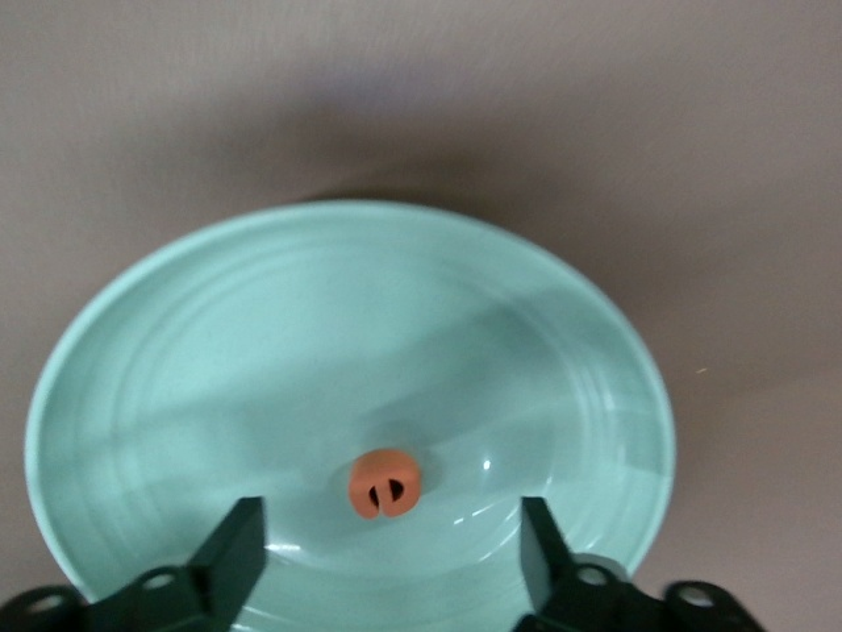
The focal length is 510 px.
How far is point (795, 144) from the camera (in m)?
0.151
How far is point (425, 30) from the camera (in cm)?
13.2
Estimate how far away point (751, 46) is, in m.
0.139
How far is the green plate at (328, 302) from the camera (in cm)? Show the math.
True size: about 17.9 cm
Edges: (29, 416), (670, 416)
Size in the image = 670 - 29 = 641 px
Depth = focal length * true size / size in the image = 510 * 17.9 / 641 = 14.2 cm
